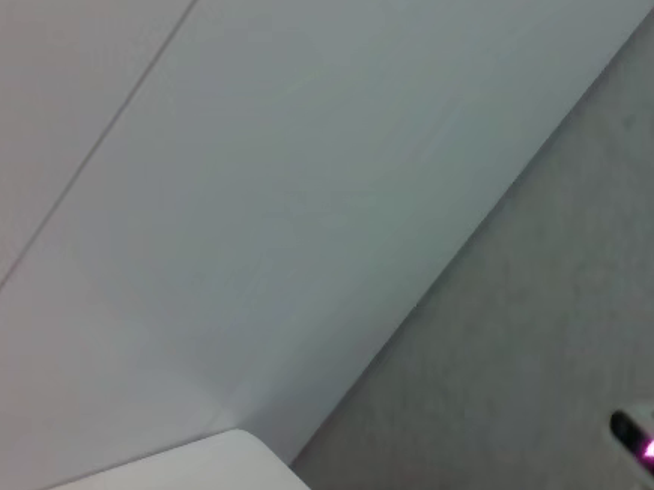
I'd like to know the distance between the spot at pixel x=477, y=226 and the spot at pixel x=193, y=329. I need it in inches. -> 21.7
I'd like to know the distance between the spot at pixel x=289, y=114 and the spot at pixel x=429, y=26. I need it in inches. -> 5.3
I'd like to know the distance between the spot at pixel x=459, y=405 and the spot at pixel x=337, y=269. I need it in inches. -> 17.0
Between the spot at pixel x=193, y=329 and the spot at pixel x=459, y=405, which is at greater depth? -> spot at pixel x=459, y=405
